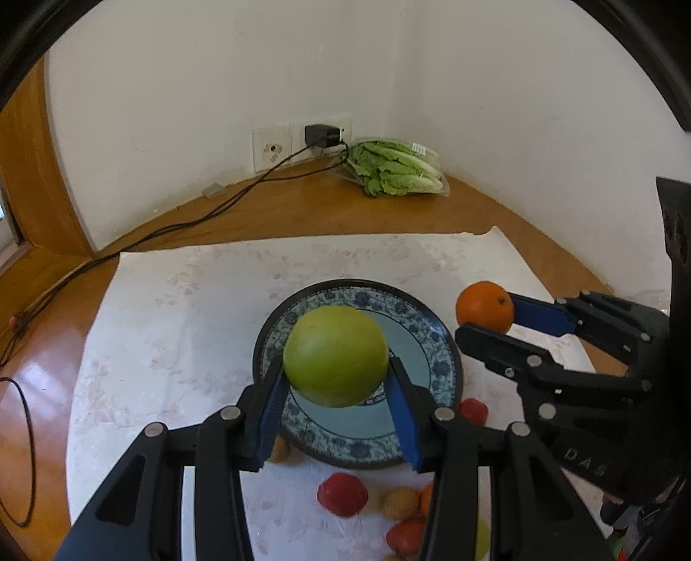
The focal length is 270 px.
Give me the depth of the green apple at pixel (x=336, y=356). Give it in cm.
10 centimetres

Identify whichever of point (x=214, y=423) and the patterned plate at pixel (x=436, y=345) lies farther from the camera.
The patterned plate at pixel (x=436, y=345)

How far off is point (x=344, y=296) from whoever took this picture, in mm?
261 millimetres

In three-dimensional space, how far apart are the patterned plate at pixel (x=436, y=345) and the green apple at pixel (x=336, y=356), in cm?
16 centimetres

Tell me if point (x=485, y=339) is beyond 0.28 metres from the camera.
No

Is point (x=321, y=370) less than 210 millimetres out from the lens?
Yes

